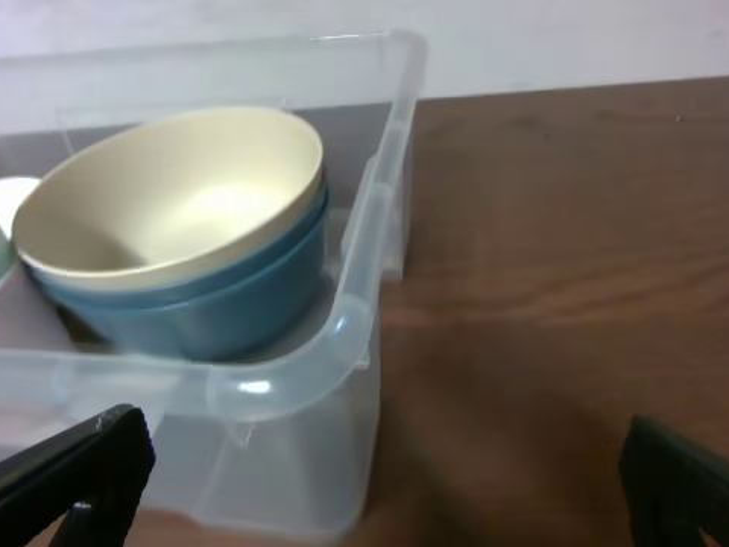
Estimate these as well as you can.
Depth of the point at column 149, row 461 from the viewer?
Estimated at 98 mm.
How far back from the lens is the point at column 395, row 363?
286 mm, roughly.
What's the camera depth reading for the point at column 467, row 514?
Approximately 216 mm.
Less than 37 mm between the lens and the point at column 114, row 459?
no
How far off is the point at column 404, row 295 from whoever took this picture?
328 mm or so.
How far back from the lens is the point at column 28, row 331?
Roughly 235 mm.
